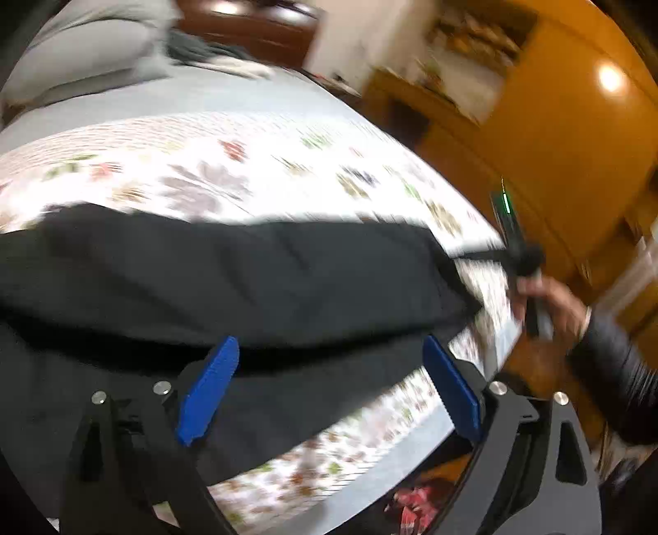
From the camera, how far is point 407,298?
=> Roughly 32.8 centimetres.
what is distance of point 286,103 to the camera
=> Roughly 82.1 centimetres.
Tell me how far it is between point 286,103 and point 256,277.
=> Roughly 88.1 centimetres.
